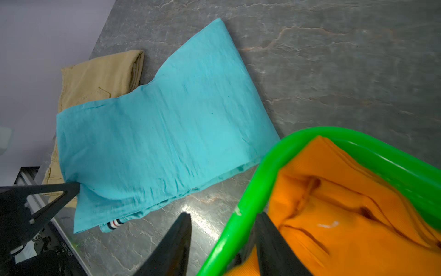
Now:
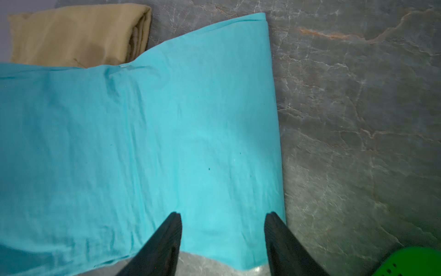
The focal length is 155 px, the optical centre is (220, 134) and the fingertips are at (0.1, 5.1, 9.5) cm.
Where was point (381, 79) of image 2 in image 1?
[273, 69]
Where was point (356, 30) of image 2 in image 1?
[257, 43]
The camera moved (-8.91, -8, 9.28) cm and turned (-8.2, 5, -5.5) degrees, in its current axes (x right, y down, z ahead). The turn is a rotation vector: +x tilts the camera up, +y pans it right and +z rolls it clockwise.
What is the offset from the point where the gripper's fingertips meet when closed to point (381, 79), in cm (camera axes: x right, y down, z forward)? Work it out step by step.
Match in image 1: (273, 69)
Lens distortion: small
Without the rotation = (273, 69) rotated by (8.2, -5, 5.5) degrees = (269, 49)
Disparity in x = 269 − 381 = -112 px
Pixels from centre = 269 − 220 = 49 px
Depth = (focal length × move right − pixels from centre × move ahead) ÷ disparity = (155 × (-8.91) − 49 × 9.28) ÷ (-112) = (-1381.05 − 454.72) ÷ (-112) = -1835.77 ÷ (-112) = 16.4 cm
Right of the camera ≈ 17.1 cm
Down from the camera ≈ -5.5 cm
From the fingertips = (right, down, depth) − fingertips = (17.1, -5.5, 16.4) − (0.1, 5.1, 9.5) = (17.0, -10.6, 6.9) cm
Between the fingers? no
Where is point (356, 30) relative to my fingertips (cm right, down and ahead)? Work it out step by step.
Match in image 1: (257, 43)
Lens distortion: small
Without the rotation = (257, 43) rotated by (8.2, -5, 5.5) degrees = (256, 16)
Disparity in x = 256 − 356 = -100 px
Pixels from centre = 256 − 220 = 36 px
Depth = (focal length × move right − pixels from centre × move ahead) ÷ disparity = (155 × (-8.91) − 36 × 9.28) ÷ (-100) = (-1381.05 − 334.08) ÷ (-100) = -1715.13 ÷ (-100) = 17.2 cm
Right of the camera ≈ 15.2 cm
Down from the camera ≈ -10.9 cm
From the fingertips = (right, down, depth) − fingertips = (15.2, -10.9, 17.2) − (0.1, 5.1, 9.5) = (15.1, -16.0, 7.7) cm
Between the fingers? no
